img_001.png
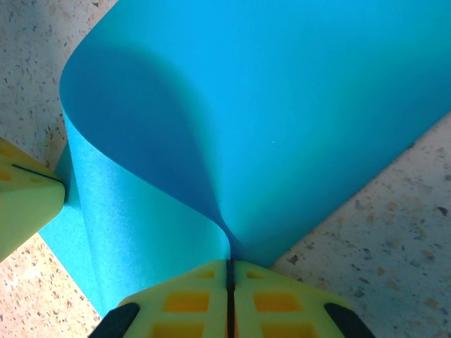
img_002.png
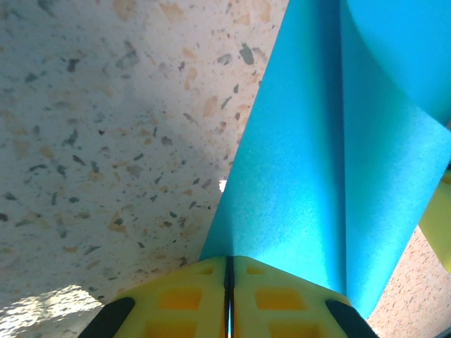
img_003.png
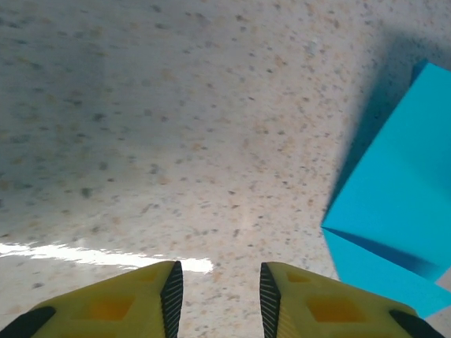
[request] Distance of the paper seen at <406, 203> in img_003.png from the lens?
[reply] 0.177 metres
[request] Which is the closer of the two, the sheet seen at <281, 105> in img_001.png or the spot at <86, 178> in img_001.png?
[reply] the sheet seen at <281, 105> in img_001.png
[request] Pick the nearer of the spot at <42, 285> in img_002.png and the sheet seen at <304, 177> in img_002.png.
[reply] the spot at <42, 285> in img_002.png
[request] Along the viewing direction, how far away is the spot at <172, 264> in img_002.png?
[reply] 0.082 metres
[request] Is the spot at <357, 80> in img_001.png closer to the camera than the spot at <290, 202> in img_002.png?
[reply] yes
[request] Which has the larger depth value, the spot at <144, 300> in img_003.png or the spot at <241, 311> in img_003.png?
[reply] the spot at <241, 311> in img_003.png
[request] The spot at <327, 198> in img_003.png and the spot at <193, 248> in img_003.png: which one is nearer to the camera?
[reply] the spot at <193, 248> in img_003.png
